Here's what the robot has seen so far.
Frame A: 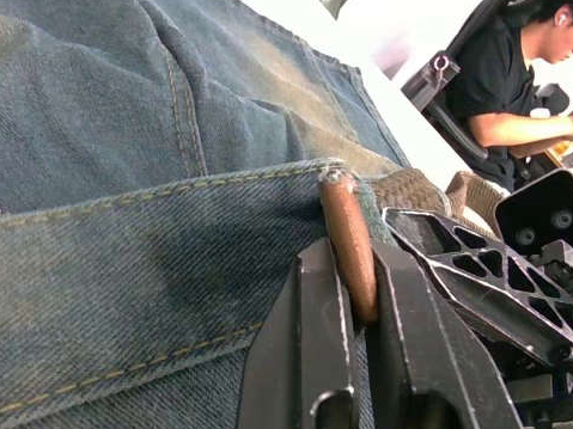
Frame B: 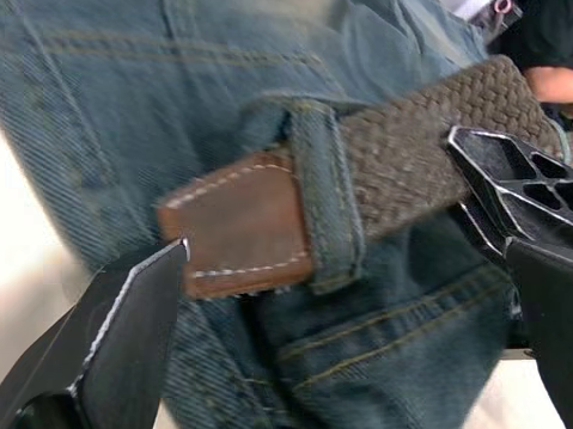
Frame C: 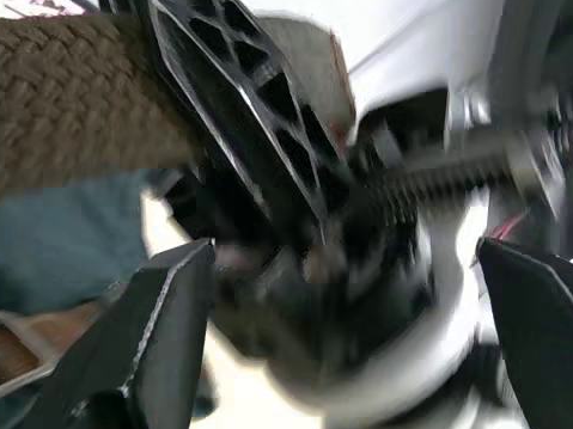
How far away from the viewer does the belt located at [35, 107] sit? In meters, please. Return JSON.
{"result_m": 0.078}
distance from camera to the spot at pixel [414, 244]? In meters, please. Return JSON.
{"result_m": 0.108}
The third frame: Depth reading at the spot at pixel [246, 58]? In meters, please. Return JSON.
{"result_m": 0.093}
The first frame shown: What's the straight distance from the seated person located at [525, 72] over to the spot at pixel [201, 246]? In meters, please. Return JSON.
{"result_m": 1.557}
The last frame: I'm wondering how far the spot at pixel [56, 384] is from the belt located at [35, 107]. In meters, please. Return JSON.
{"result_m": 0.045}
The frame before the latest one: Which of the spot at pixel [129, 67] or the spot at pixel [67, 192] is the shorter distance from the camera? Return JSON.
{"result": "spot at pixel [67, 192]"}
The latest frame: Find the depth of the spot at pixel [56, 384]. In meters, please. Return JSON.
{"result_m": 0.059}
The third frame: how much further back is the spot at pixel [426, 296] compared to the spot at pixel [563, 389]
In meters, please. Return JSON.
{"result_m": 0.042}
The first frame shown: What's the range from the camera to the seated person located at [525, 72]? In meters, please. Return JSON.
{"result_m": 1.404}
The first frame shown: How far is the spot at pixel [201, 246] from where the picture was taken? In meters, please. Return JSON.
{"result_m": 0.110}
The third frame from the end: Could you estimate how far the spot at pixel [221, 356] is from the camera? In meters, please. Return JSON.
{"result_m": 0.106}
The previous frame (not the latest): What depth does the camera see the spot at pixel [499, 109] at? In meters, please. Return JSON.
{"result_m": 0.142}
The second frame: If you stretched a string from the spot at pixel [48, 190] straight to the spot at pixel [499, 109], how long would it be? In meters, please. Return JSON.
{"result_m": 0.129}
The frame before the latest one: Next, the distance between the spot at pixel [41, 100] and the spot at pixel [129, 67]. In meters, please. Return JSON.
{"result_m": 0.031}
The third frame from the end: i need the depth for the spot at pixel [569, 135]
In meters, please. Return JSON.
{"result_m": 1.323}
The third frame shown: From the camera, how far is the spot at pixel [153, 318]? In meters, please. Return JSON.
{"result_m": 0.067}
